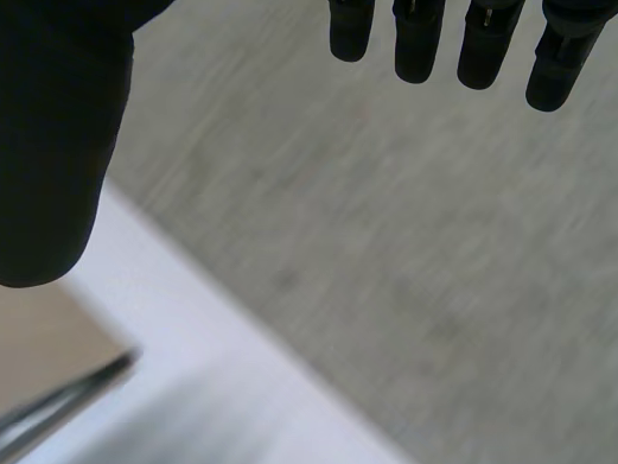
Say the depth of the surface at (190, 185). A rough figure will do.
Around 0.61 metres
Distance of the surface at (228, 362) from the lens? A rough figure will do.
Around 0.47 metres
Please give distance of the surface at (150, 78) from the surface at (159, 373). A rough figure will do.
Around 0.40 metres
